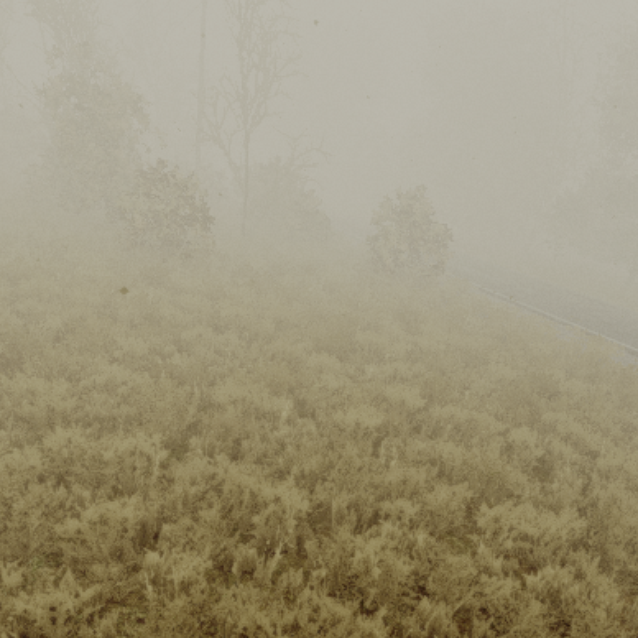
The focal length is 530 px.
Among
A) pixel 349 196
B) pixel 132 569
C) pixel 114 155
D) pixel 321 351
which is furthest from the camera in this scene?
pixel 349 196

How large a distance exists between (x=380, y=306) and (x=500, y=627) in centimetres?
1021

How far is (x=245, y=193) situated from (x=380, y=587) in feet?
61.2

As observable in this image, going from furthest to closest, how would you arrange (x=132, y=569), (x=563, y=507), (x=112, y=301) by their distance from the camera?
(x=112, y=301) > (x=563, y=507) > (x=132, y=569)

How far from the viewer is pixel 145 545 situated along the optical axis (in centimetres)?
480

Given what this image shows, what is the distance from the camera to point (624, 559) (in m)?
4.71

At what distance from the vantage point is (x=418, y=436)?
7163mm

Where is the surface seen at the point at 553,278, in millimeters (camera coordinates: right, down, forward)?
(13346, -2250, 28816)

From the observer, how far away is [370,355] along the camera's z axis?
10.3 metres

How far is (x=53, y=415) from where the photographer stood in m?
6.71

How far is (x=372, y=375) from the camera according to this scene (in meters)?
9.15

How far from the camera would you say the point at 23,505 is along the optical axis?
4326mm

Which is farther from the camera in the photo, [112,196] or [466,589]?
[112,196]

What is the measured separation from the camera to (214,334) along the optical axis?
33.1ft

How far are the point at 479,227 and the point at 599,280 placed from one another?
13.9 meters

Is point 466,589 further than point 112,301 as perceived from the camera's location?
No

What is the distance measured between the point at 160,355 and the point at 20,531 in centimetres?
466

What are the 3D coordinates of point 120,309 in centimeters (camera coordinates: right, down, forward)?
(-345, -9, 1001)

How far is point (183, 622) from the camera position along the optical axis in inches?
144

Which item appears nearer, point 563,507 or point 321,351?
point 563,507
